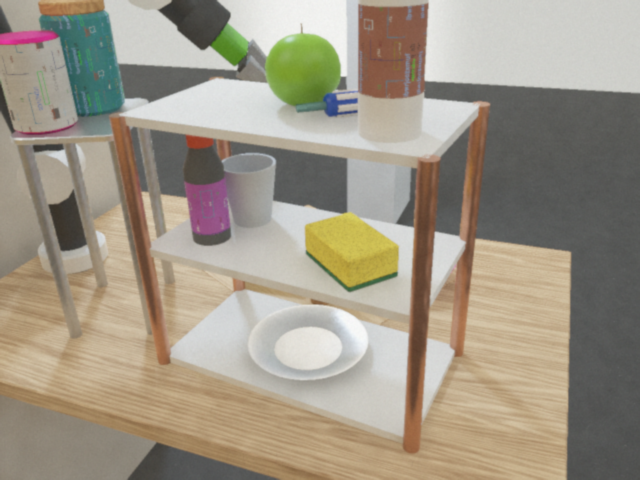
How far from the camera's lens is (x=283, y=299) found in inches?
36.25

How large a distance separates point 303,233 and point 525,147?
10.361ft

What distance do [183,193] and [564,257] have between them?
7.872ft

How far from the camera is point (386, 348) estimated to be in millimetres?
791

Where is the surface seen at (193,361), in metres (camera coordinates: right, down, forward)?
(-0.166, 0.159, 0.779)

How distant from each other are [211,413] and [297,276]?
0.21 metres

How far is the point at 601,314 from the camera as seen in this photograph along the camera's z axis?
2.06 meters

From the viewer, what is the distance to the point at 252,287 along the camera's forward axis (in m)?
0.95

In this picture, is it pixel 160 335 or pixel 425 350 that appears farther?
pixel 160 335

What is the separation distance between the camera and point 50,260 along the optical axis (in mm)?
789

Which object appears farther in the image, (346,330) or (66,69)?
(346,330)

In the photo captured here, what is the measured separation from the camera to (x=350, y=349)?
0.78m

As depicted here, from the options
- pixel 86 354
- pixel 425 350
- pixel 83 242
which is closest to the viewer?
pixel 425 350

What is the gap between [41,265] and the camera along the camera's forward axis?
40.92 inches

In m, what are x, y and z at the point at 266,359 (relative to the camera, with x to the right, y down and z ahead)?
(-0.068, 0.153, 0.759)

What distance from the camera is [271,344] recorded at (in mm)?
796

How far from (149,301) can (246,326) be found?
0.510 feet
